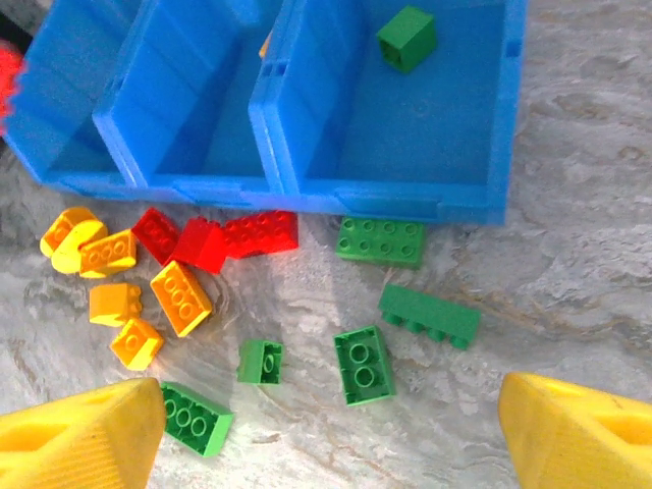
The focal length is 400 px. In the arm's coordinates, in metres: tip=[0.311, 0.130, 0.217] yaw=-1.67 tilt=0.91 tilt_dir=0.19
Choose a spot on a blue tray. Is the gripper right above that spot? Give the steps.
Blue tray: at (318, 127)
Going straight down, the gripper lands at: (434, 408)
Gap right in the picture: about -0.057 m
Gap up in the picture: about 0.202 m
Picture right, in the arm's axes = (cos(yaw), sin(yaw)) = (cos(-1.67), sin(-1.67)) = (-0.099, -0.995)
Picture up, in the arm's axes = (-sin(yaw), cos(yaw)) = (0.995, -0.099)
Move = gap right * picture right + gap up * picture up = -0.057 * (-0.099, -0.995) + 0.202 * (0.995, -0.099) = (0.207, 0.037) m
Goal = tip + move = (0.311, 0.130) + (0.207, 0.037) = (0.518, 0.167) m
Distance to move = sqrt(0.207^2 + 0.037^2) = 0.210 m
Lined up (within 0.02 m)? 0.210 >= 0.02, so no
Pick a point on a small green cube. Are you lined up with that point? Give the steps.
Small green cube: at (261, 357)
Going straight down, the gripper lands at: (434, 408)
Gap right in the picture: about -0.115 m
Gap up in the picture: about 0.037 m
Picture right, in the arm's axes = (cos(yaw), sin(yaw)) = (cos(-1.67), sin(-1.67)) = (-0.099, -0.995)
Picture up, in the arm's axes = (-sin(yaw), cos(yaw)) = (0.995, -0.099)
Move = gap right * picture right + gap up * picture up = -0.115 * (-0.099, -0.995) + 0.037 * (0.995, -0.099) = (0.048, 0.111) m
Goal = tip + move = (0.311, 0.130) + (0.048, 0.111) = (0.359, 0.241) m
Distance to move = sqrt(0.048^2 + 0.111^2) = 0.121 m
Lined up (within 0.02 m)? 0.121 >= 0.02, so no
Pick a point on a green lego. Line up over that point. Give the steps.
Green lego: at (361, 350)
Going straight down, the gripper lands at: (434, 408)
Gap right in the picture: about -0.045 m
Gap up in the picture: about 0.040 m
Picture right, in the arm's axes = (cos(yaw), sin(yaw)) = (cos(-1.67), sin(-1.67)) = (-0.099, -0.995)
Picture up, in the arm's axes = (-sin(yaw), cos(yaw)) = (0.995, -0.099)
Move = gap right * picture right + gap up * picture up = -0.045 * (-0.099, -0.995) + 0.040 * (0.995, -0.099) = (0.044, 0.041) m
Goal = tip + move = (0.311, 0.130) + (0.044, 0.041) = (0.355, 0.171) m
Distance to move = sqrt(0.044^2 + 0.041^2) = 0.060 m
Lined up to begin with (within 0.02 m)? 0.060 >= 0.02, so no
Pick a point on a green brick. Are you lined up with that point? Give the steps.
Green brick: at (198, 422)
Going straight down, the gripper lands at: (434, 408)
Gap right in the picture: about -0.174 m
Gap up in the picture: about -0.006 m
Picture right, in the arm's axes = (cos(yaw), sin(yaw)) = (cos(-1.67), sin(-1.67)) = (-0.099, -0.995)
Picture up, in the arm's axes = (-sin(yaw), cos(yaw)) = (0.995, -0.099)
Move = gap right * picture right + gap up * picture up = -0.174 * (-0.099, -0.995) + (-0.006) * (0.995, -0.099) = (0.011, 0.174) m
Goal = tip + move = (0.311, 0.130) + (0.011, 0.174) = (0.322, 0.304) m
Distance to move = sqrt(0.011^2 + 0.174^2) = 0.174 m
Lined up (within 0.02 m)? 0.174 >= 0.02, so no
